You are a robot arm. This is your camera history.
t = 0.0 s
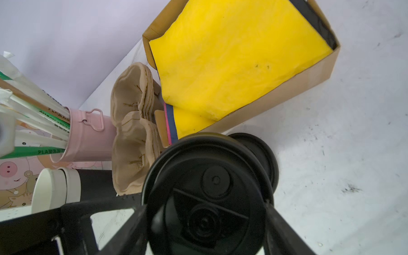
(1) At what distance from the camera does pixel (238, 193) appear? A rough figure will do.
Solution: That's 9 centimetres.
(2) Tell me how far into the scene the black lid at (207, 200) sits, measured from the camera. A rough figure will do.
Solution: About 9 centimetres from the camera.
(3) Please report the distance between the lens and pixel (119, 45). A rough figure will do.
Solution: It's roughly 42 centimetres from the lens.
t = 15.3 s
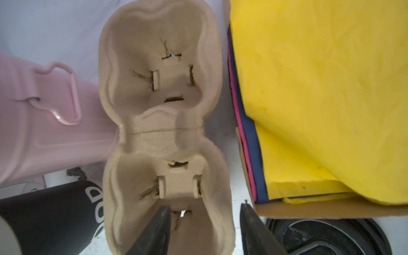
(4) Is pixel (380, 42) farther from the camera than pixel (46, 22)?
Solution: no
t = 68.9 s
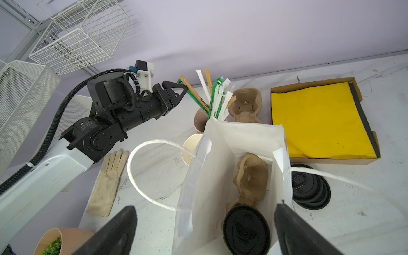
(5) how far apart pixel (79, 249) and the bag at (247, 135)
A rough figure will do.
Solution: Straight line: 26 centimetres.
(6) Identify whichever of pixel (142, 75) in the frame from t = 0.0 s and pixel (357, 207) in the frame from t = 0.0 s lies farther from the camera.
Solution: Pixel (142, 75) in the frame from t = 0.0 s, it's more distant.
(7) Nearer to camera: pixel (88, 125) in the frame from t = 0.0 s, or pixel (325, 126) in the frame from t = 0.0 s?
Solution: The nearer one is pixel (325, 126) in the frame from t = 0.0 s.
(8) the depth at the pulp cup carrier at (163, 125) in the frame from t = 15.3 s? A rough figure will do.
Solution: It's roughly 12 centimetres from the lens.
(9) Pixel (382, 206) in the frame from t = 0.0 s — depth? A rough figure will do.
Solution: 13 centimetres or so.
